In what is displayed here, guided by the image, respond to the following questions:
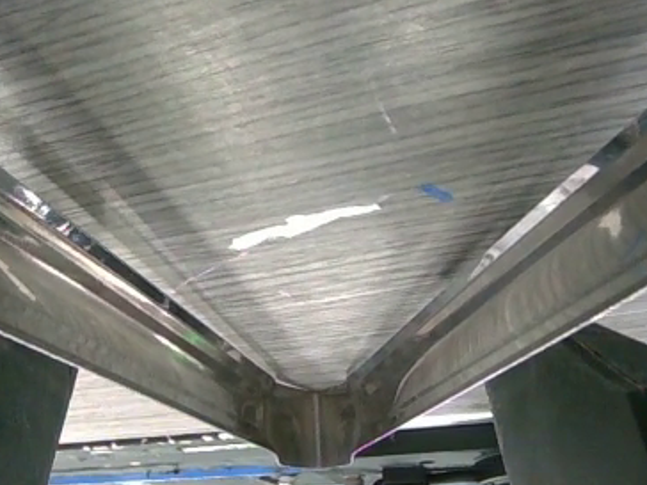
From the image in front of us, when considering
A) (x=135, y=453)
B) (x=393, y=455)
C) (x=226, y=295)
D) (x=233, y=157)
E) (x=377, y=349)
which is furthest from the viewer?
(x=135, y=453)

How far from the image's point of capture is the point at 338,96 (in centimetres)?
9.4

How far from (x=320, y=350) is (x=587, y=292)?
0.097 m

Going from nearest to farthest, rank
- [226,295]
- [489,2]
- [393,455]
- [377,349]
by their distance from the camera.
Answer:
[489,2] → [226,295] → [377,349] → [393,455]

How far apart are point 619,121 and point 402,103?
3.2 centimetres

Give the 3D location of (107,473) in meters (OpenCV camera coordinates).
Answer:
(-0.109, 0.116, 0.353)

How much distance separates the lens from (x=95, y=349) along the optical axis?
0.123 metres

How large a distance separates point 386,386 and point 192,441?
14.6 cm

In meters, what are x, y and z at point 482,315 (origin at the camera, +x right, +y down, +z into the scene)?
(0.029, 0.013, 0.133)

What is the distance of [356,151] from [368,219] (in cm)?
2.1

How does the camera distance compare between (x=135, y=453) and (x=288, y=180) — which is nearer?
(x=288, y=180)

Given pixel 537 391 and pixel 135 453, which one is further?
pixel 135 453

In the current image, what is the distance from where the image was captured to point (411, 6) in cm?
7.9

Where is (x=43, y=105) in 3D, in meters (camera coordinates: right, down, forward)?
(-0.039, -0.019, 0.094)

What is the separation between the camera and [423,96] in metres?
0.094

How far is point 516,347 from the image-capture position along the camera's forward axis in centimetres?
11.8

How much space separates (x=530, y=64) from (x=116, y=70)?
0.053 meters

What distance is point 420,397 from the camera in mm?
154

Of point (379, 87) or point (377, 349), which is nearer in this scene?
point (379, 87)

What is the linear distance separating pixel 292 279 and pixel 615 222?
0.068m

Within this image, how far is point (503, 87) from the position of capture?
0.305 feet

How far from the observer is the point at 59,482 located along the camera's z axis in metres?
0.366

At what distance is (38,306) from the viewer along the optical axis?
0.109 m
